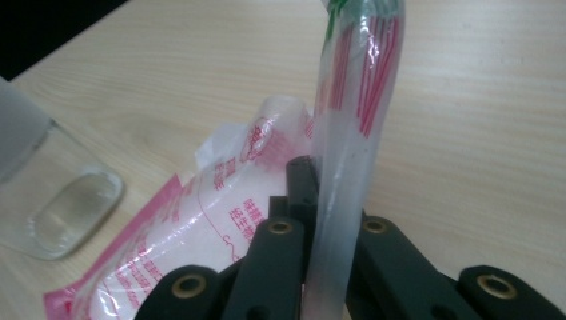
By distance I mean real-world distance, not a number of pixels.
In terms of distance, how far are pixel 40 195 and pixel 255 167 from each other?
13.0cm

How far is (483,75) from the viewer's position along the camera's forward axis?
20.1cm

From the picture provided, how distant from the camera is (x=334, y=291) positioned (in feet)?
0.230

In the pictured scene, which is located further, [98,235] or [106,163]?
[106,163]

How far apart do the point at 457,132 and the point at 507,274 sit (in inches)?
5.54

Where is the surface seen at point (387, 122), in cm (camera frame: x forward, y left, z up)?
(19.6, -7.1, 2.6)

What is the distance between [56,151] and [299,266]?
177 millimetres

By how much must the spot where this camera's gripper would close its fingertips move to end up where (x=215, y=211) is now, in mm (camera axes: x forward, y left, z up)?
(24, 40, -18)

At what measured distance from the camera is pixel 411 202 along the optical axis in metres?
0.156

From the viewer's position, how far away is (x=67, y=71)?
0.409m

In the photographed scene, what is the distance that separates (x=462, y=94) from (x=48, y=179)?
0.265 m

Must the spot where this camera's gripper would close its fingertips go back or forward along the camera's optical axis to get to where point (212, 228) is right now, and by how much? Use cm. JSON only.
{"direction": "forward", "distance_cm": 1.9}

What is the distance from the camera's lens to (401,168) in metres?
0.170

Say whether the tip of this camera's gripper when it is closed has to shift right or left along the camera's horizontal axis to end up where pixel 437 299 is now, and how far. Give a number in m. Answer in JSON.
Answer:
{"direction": "right", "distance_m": 0.017}

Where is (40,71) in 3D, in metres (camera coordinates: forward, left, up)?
(0.436, 0.366, 0.134)

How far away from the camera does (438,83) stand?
0.677ft

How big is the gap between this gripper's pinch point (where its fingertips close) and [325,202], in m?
0.036

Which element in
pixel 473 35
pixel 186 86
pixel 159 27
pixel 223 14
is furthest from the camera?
pixel 159 27

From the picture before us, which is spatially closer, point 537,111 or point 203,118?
point 537,111

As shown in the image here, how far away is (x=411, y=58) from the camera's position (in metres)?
0.232

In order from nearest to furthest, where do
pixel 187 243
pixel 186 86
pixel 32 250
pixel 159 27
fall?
pixel 187 243 < pixel 32 250 < pixel 186 86 < pixel 159 27

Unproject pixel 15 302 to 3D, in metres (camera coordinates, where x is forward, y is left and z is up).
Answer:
(0.180, 0.166, -0.089)

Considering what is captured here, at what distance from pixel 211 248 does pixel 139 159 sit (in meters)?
0.146

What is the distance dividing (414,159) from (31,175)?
218 millimetres

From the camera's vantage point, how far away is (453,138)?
174mm

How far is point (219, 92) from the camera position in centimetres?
27.2

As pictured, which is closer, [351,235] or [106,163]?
[351,235]
